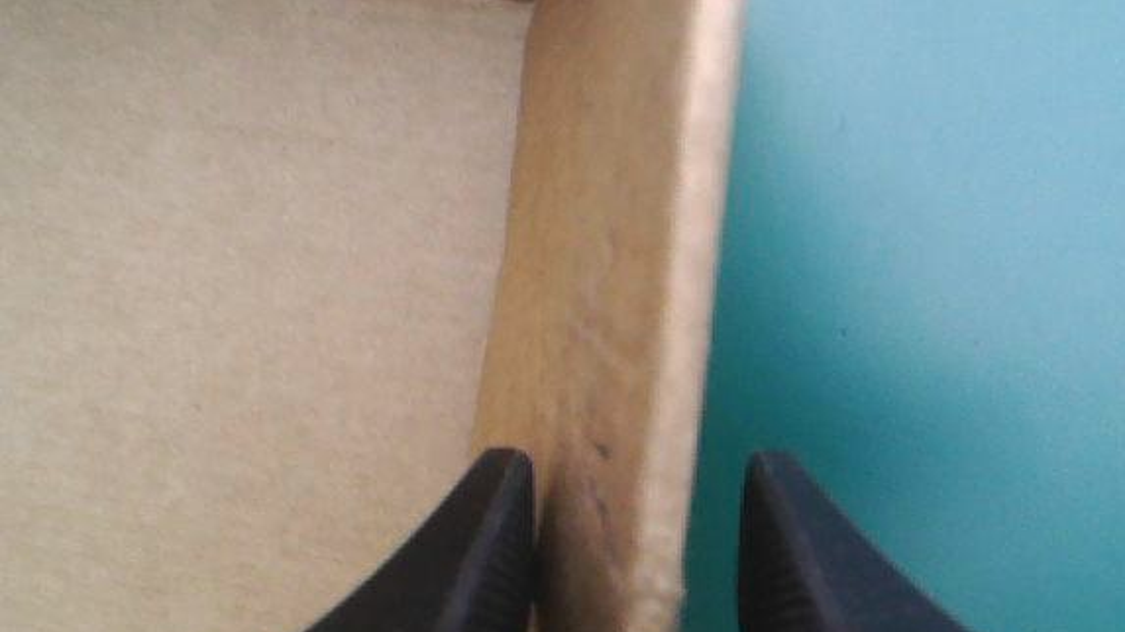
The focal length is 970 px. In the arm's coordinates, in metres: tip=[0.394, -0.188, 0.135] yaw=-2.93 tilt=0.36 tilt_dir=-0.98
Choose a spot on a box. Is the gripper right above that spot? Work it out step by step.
Box: at (364, 118)
Spot straight below the gripper: (637, 519)
Error right in the picture ≈ -0.060 m
Error up in the picture ≈ 0.057 m
Picture right, in the arm's axes = (cos(yaw), sin(yaw)) = (cos(-2.93), sin(-2.93)) = (-0.978, -0.210)
Picture up, in the arm's axes = (-sin(yaw), cos(yaw)) = (0.210, -0.978)
Move = error right × picture right + error up × picture up = -0.060 × (-0.978, -0.210) + 0.057 × (0.210, -0.978) = (0.071, -0.043) m
New position = tip + move = (0.394, -0.188) + (0.071, -0.043) = (0.465, -0.231) m
Length of the move = √(0.071² + (-0.043)²) = 0.083 m
Lined up (within 0.02 m)? 0.083 ≥ 0.02, so no
